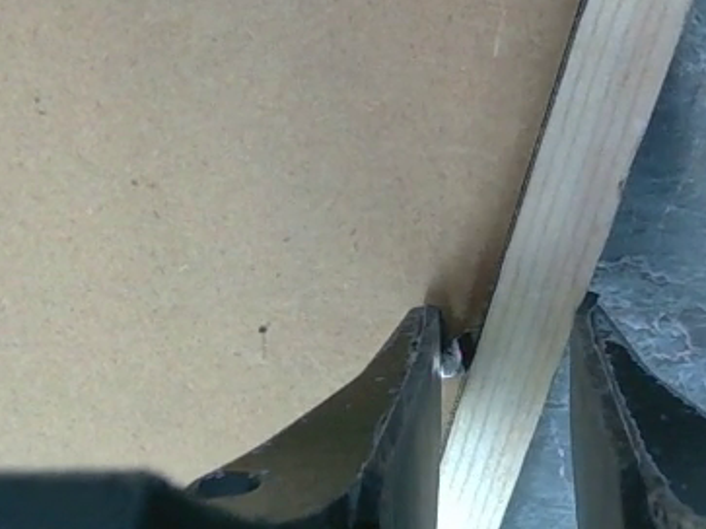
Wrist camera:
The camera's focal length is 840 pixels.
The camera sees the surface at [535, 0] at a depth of 13 cm.
